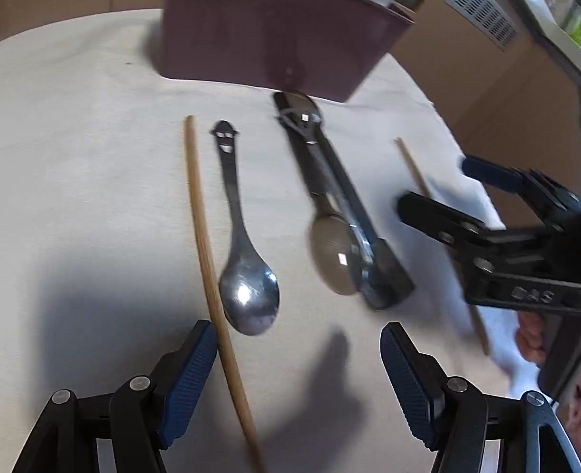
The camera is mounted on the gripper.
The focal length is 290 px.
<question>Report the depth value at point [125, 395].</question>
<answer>I'd say 6.4 centimeters.</answer>
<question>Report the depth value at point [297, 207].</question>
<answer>I'd say 17.1 centimeters.</answer>
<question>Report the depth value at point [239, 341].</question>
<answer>I'd say 12.5 centimeters.</answer>
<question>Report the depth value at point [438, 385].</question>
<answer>I'd say 6.9 centimeters.</answer>
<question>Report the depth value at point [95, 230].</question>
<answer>I'd say 12.0 centimeters.</answer>
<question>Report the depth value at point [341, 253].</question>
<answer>I'd say 16.5 centimeters.</answer>
